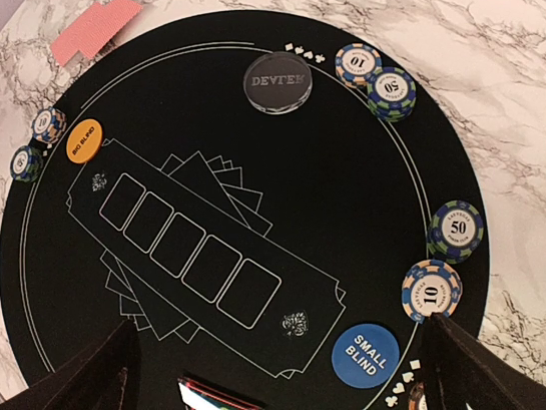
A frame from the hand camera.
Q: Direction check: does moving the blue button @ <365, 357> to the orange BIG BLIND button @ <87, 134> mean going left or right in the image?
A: Left.
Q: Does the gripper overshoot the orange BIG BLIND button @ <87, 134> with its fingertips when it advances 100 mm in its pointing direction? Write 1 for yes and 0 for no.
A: 0
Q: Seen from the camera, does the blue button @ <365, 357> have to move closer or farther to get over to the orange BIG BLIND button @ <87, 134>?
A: Farther.
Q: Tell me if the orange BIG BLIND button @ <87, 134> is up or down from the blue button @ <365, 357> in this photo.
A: Up.
